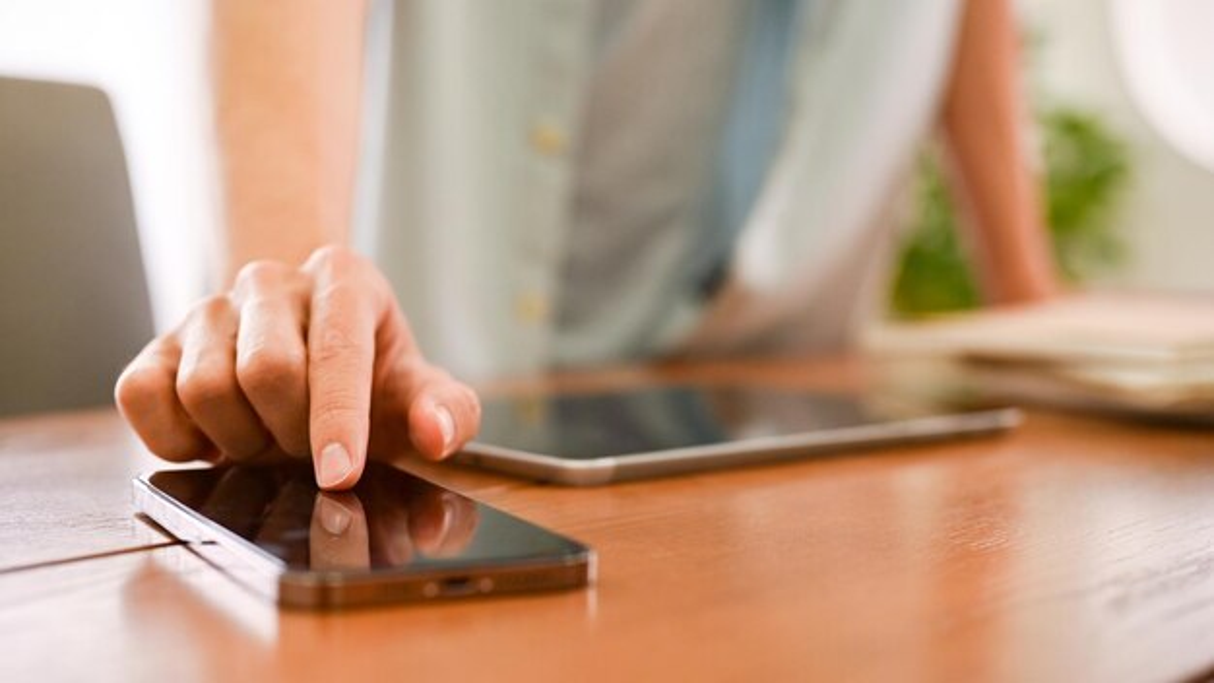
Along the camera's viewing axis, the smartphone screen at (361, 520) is 48.0 centimetres out.
